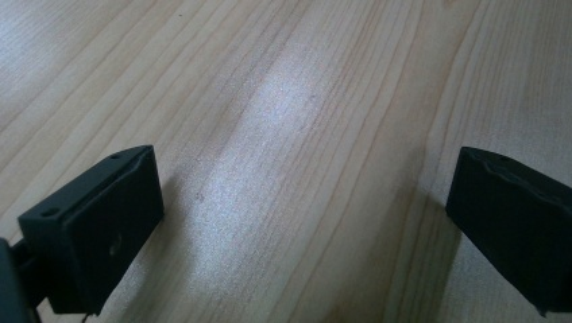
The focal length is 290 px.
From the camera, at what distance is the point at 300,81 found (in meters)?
0.116

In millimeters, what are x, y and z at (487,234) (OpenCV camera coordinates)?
(51, 18, 73)

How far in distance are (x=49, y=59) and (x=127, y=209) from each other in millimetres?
93

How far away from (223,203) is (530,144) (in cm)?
11.2

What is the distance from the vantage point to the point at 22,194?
0.318ft

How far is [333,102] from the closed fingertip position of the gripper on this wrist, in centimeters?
2.6

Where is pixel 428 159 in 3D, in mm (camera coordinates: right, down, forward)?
(50, -1, 104)

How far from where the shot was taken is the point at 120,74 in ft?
0.381

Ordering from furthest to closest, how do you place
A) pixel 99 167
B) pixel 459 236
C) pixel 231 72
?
pixel 231 72 → pixel 459 236 → pixel 99 167

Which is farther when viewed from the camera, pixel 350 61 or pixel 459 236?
pixel 350 61

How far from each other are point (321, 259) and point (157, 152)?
67 millimetres

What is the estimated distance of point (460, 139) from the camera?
4.20 inches

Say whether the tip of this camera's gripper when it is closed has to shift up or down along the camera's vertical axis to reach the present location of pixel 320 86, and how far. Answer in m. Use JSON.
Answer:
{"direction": "up", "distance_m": 0.031}

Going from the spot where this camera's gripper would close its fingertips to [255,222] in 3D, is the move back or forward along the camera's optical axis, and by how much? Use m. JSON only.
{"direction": "back", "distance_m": 0.017}

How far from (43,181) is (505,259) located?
0.138 m

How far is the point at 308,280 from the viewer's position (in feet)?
0.289

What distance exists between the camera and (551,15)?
0.430 feet

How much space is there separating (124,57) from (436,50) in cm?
13.0

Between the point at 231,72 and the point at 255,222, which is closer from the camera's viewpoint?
the point at 255,222

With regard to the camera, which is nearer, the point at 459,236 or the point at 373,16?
the point at 459,236

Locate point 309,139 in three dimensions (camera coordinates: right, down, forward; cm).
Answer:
(0.8, -0.8, 10.6)

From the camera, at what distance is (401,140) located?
0.349 ft

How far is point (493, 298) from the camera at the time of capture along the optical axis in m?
0.086

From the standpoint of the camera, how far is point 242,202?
0.097m

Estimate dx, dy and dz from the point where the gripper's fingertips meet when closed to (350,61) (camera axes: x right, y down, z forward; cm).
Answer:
(1.6, -4.3, 0.9)

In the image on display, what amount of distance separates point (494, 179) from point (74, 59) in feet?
0.499

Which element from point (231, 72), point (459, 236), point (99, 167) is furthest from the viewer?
point (231, 72)
